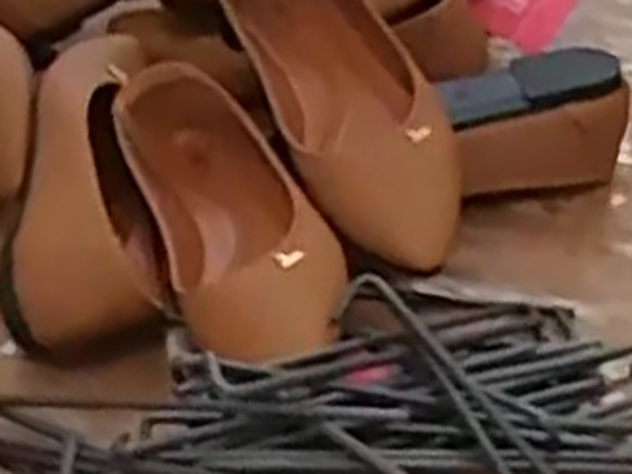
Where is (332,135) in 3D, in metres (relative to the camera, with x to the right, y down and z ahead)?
(0.009, -0.055, 0.727)

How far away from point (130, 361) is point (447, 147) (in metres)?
0.20

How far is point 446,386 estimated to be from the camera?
0.59m

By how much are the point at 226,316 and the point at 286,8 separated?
0.732 feet

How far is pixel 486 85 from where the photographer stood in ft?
2.56

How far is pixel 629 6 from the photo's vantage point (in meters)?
0.97

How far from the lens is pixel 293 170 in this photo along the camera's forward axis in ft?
2.35

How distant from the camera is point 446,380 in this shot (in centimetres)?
59.5

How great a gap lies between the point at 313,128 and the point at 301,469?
23.2 cm

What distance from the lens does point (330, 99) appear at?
0.75 metres

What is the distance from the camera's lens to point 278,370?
58.4 cm

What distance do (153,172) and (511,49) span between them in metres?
0.29

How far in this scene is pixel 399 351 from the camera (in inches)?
24.19

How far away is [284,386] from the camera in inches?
22.61

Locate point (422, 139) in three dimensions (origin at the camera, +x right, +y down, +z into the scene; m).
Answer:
(0.056, -0.051, 0.702)

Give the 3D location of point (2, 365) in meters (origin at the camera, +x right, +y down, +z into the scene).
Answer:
(-0.157, 0.065, 0.672)

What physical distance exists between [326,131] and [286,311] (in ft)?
0.43

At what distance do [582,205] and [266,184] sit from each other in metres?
0.19
